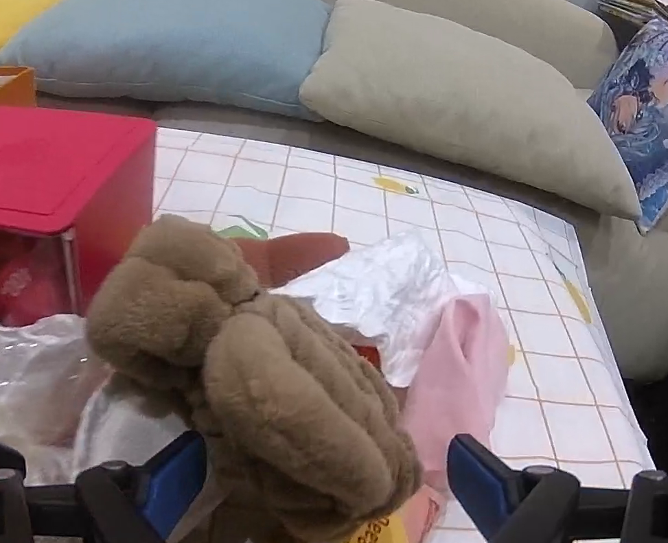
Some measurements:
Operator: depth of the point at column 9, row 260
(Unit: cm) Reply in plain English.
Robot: The depth is 19 cm.
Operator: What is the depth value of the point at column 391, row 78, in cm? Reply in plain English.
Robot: The camera is 56 cm from the point at column 391, row 78.
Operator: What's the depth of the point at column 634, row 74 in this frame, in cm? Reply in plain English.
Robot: I'd estimate 74 cm.
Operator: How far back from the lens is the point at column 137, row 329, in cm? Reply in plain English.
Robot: Looks like 15 cm.
